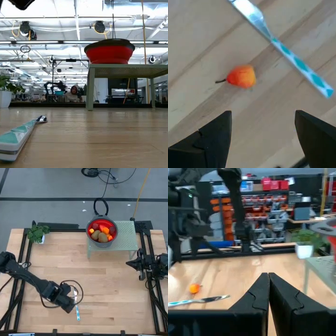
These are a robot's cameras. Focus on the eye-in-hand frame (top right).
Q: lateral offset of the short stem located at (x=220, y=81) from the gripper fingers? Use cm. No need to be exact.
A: Compared with the fingertips, the short stem located at (x=220, y=81) sits off to the side by 5 cm left.
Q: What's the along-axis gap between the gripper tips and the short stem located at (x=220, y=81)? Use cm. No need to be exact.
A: The axial distance from the jaws to the short stem located at (x=220, y=81) is 10 cm.
